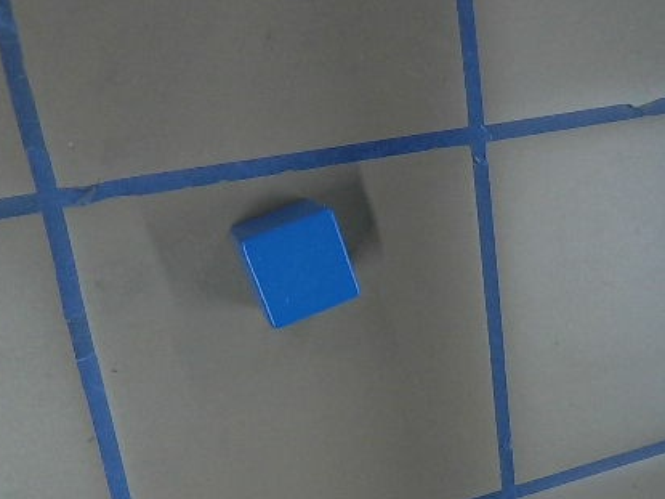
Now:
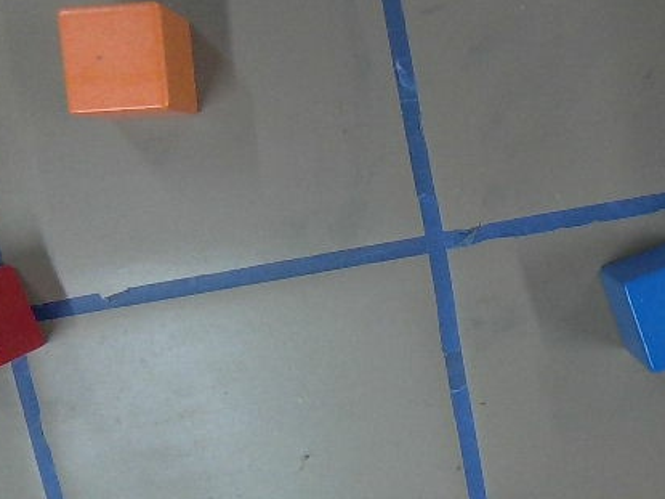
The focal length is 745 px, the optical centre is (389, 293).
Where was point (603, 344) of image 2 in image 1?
[236, 303]
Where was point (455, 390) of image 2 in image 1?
[82, 358]
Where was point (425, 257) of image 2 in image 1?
[38, 216]
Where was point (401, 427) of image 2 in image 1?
[21, 402]
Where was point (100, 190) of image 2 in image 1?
out of view
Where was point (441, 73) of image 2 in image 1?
[45, 14]
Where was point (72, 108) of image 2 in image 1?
out of view
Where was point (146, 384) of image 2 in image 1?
out of view
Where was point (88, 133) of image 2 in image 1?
out of view
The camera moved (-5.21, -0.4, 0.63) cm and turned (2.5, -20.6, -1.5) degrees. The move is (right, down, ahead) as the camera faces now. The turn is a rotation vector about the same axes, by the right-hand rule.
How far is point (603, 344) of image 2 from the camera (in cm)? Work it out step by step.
Match in image 1: (236, 303)
Lens distortion: small
Without the rotation = (236, 303) rotated by (-2.5, 20.6, 1.5) degrees = (506, 335)
Parallax in x = 506 - 603 = -97 px
Pixels from centre = 506 - 389 = 117 px
Depth = (focal length * move right - pixels from centre * move ahead) / parallax = (745 * (-5.21) - 117 * 0.63) / (-97) = (-3881.45 - 73.71) / (-97) = -3955.16 / (-97) = 40.8 cm
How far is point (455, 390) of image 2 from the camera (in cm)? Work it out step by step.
Match in image 1: (82, 358)
Lens distortion: small
Without the rotation = (82, 358) rotated by (-2.5, 20.6, 1.5) degrees = (363, 381)
Parallax in x = 363 - 455 = -92 px
Pixels from centre = 363 - 389 = -26 px
Depth = (focal length * move right - pixels from centre * move ahead) / parallax = (745 * (-5.21) - (-26) * 0.63) / (-92) = (-3881.45 - (-16.38)) / (-92) = -3865.07 / (-92) = 42.0 cm
